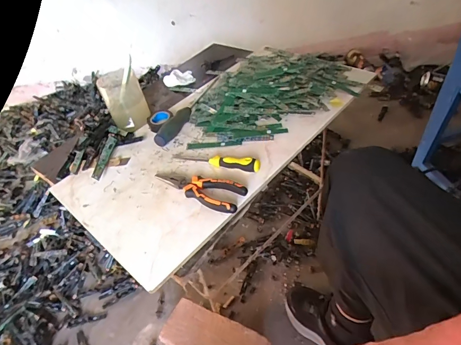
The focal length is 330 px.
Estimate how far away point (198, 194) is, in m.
0.511
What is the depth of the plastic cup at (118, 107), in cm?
66.5
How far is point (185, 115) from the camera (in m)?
0.667
